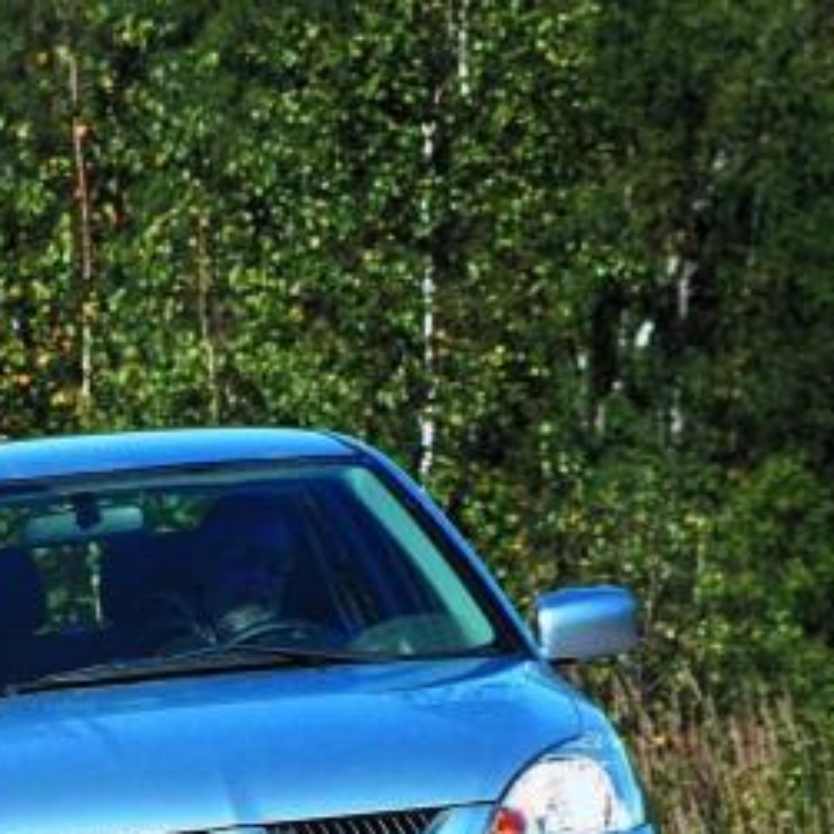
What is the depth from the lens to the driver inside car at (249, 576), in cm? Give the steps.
Edge pixels: (244, 494), (244, 639)
Actual size across the view ~ 30.2 cm
Size in the image = 639 - 494 = 145 px
Focal length ~ 9910 px
Distance = focal length * actual size / size in the image = 9910 * 30.2 / 145 = 2064.0 cm
